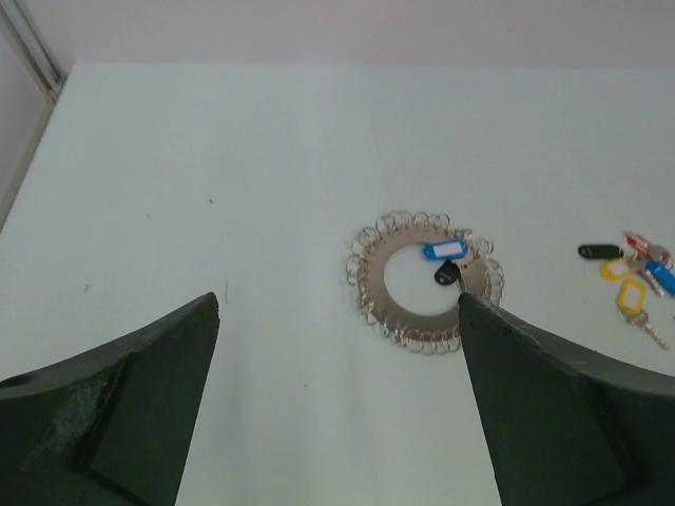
[request] Using clock directions with 12 straight ahead, is the blue-tagged key at x=446, y=250 nearer 9 o'clock or 3 o'clock for someone in front of the camera facing it?
[reply] 9 o'clock
[request] To correct an aim that landed on the blue-tagged key at x=446, y=250 when the yellow-tagged key at x=634, y=290 was the target, which way in the image should it move, right or left?
[reply] right
